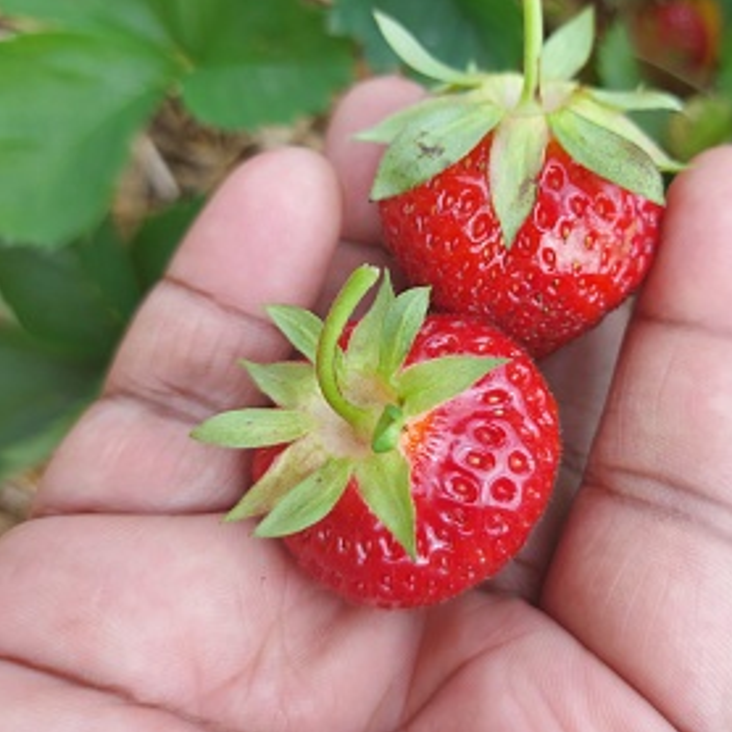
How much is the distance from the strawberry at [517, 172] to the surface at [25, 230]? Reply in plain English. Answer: Straight line: 8.2 cm.
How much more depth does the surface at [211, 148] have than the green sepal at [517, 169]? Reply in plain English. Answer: I'd say 8.8 cm.
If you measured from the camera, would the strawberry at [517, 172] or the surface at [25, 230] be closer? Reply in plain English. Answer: The strawberry at [517, 172] sits closer.
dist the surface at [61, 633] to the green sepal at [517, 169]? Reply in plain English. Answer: Straight line: 7.9 cm.
